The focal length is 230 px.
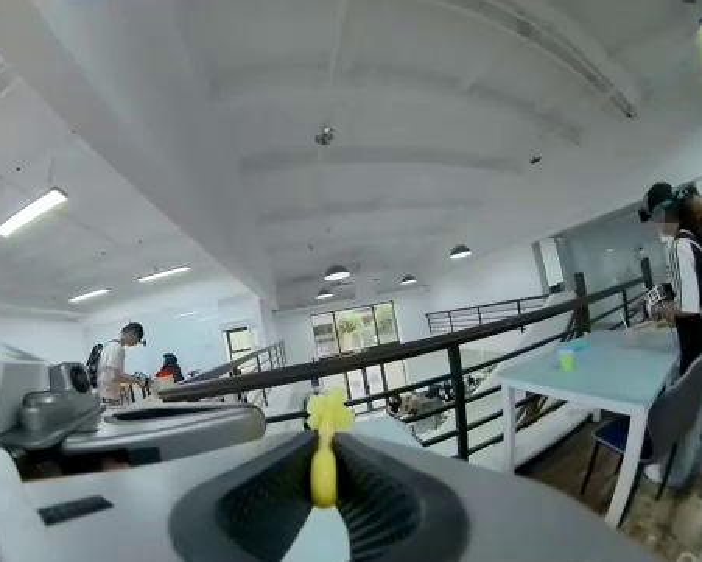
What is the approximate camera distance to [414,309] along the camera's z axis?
709.1 centimetres

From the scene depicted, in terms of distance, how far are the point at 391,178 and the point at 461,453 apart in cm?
434.5

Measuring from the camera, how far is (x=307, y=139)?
3.044 meters

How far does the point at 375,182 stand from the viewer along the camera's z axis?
435.2cm

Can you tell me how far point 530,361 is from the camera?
1.152m

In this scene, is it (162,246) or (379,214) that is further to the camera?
(379,214)

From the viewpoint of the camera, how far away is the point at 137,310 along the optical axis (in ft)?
13.865

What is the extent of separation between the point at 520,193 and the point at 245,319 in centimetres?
681.1

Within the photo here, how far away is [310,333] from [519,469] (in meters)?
5.637

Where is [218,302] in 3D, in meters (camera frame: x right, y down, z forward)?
(-2.999, 0.430, 4.839)

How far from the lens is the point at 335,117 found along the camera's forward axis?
279.4 centimetres

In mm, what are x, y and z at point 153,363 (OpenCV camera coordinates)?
(-4324, 1671, 3898)

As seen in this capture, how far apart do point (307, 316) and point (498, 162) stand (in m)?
5.843

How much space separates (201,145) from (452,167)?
420.8cm

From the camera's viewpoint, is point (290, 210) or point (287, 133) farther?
point (290, 210)

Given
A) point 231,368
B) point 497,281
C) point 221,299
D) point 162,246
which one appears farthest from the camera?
point 497,281

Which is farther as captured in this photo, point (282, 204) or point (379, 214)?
point (379, 214)

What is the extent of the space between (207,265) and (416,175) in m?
4.878

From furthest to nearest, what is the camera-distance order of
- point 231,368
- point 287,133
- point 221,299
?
1. point 221,299
2. point 287,133
3. point 231,368

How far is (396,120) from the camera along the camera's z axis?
304.7cm

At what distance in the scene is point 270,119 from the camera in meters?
2.549

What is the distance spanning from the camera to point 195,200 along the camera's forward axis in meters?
1.524

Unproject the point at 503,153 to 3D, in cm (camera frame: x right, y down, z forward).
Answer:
(290.2, -250.6, 395.8)
